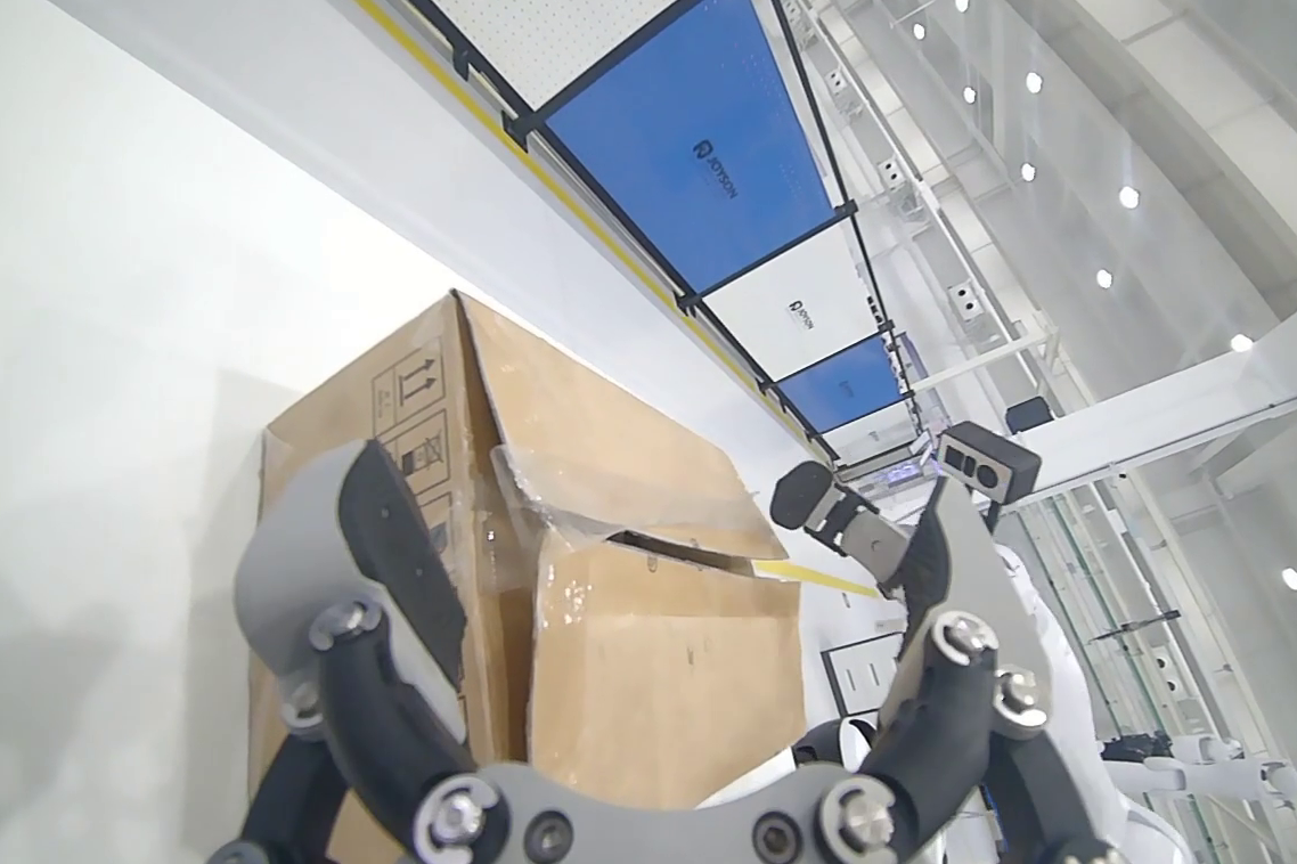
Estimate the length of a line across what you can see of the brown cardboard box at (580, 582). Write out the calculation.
Physical size ~ 29.7 cm
Edges: (380, 344), (741, 773)
Apparent size = sqrt((741 - 380)**2 + (773 - 344)**2) = 561 px
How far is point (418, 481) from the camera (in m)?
0.224
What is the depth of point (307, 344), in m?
0.356
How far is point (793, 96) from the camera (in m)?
2.315
